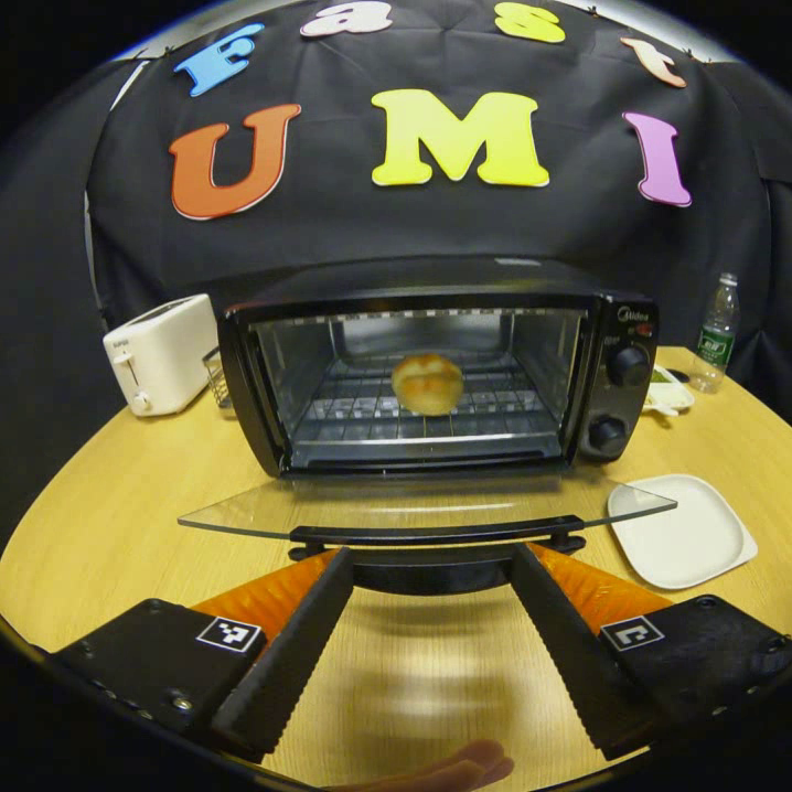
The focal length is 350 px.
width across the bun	66 millimetres
